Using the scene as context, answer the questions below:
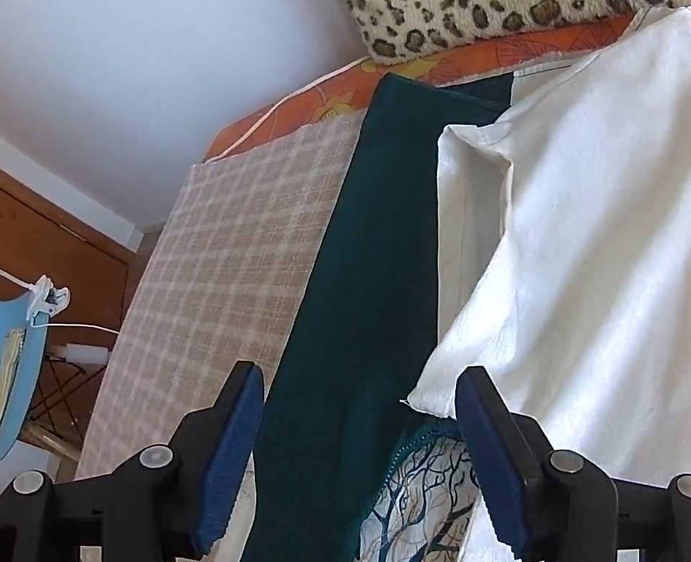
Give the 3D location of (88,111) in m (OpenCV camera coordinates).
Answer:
(-0.612, -0.390, 0.877)

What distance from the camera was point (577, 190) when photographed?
0.20 metres

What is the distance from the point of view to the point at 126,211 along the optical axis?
154.0 centimetres

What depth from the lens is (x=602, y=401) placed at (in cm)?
15.6

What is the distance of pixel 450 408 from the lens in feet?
0.58

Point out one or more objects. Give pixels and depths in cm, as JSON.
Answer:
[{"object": "green panel", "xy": [364, 243], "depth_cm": 29.7}, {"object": "white panel", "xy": [605, 258], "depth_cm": 18.6}]

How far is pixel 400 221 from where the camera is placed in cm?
28.7

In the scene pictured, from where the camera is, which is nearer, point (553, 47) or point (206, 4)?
point (553, 47)

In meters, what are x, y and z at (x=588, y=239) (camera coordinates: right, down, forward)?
(0.118, -0.019, 0.195)

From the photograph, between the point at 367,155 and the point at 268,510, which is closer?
the point at 268,510

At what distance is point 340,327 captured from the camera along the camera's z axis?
0.27m

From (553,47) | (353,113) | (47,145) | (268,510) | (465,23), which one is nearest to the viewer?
(268,510)

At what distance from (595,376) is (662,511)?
0.352 feet

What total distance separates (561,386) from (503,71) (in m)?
0.24

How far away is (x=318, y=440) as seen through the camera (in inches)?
9.62

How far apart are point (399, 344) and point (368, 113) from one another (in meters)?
0.20

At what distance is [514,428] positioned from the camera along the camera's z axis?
0.09 meters
